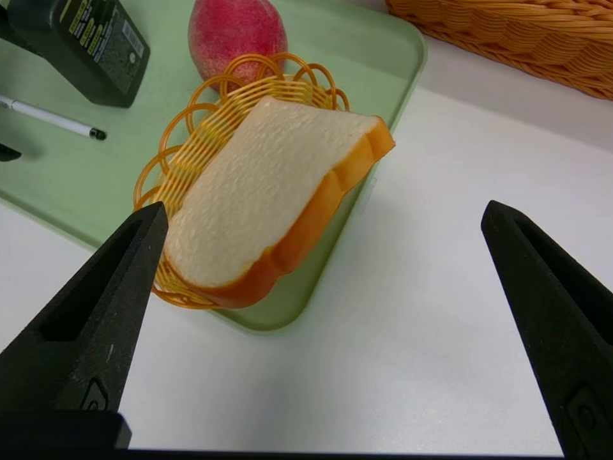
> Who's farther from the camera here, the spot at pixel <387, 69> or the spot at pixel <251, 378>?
The spot at pixel <387, 69>
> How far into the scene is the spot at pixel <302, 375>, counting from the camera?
Roughly 27.6 centimeters
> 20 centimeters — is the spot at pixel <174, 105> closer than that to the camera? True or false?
False
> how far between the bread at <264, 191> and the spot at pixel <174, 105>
Roughly 15.6 centimeters
